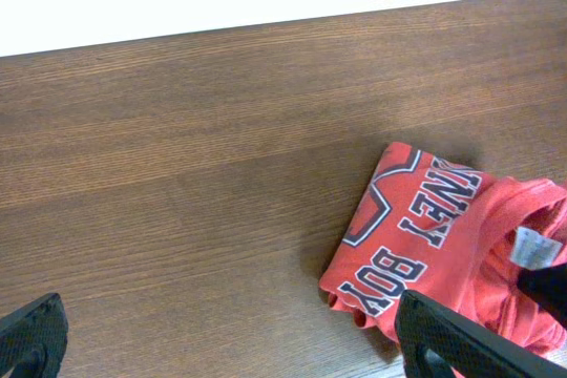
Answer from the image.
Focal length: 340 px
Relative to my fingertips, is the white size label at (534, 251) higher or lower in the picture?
The white size label at (534, 251) is higher in the picture.
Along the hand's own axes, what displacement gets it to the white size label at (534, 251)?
You'd move 10.0 inches right, 3.9 inches down and 6.4 inches forward.
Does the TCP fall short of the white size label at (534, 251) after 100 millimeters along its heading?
Yes.
